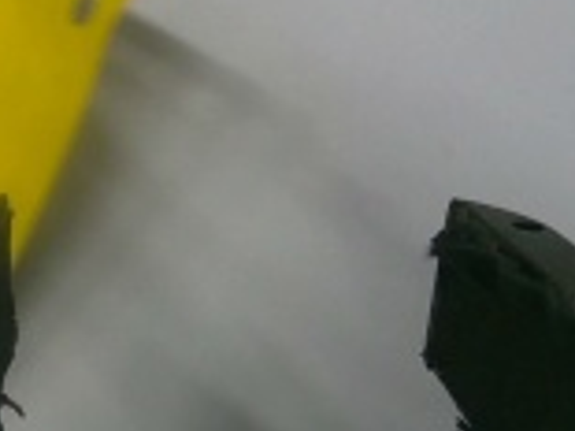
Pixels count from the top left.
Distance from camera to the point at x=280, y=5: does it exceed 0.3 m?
No

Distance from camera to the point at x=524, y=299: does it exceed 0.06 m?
Yes

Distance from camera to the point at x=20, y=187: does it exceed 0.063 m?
Yes

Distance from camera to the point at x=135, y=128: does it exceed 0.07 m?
Yes

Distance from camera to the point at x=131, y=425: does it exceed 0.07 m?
Yes

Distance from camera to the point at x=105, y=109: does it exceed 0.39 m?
No

